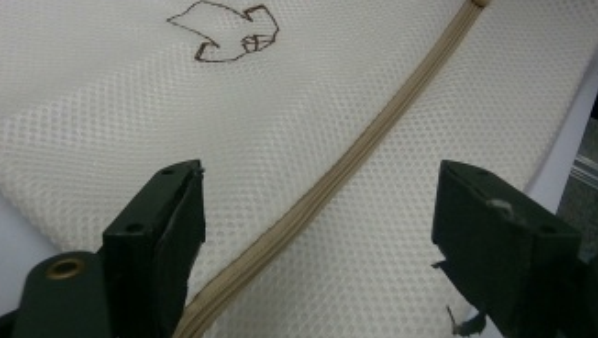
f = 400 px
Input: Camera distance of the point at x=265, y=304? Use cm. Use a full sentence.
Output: From where the picture was taken, the point at x=265, y=304 is about 15.1 centimetres away.
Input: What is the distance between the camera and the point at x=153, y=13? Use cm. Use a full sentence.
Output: The distance from the camera to the point at x=153, y=13 is 24.1 centimetres.
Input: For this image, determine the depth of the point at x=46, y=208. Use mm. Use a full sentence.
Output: The depth of the point at x=46, y=208 is 154 millimetres.
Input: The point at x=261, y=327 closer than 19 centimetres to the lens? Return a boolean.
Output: True
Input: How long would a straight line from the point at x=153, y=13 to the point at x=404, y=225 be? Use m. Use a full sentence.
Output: Measured point to point, the point at x=153, y=13 and the point at x=404, y=225 are 0.193 metres apart.
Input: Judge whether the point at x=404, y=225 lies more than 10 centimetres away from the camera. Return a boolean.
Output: True
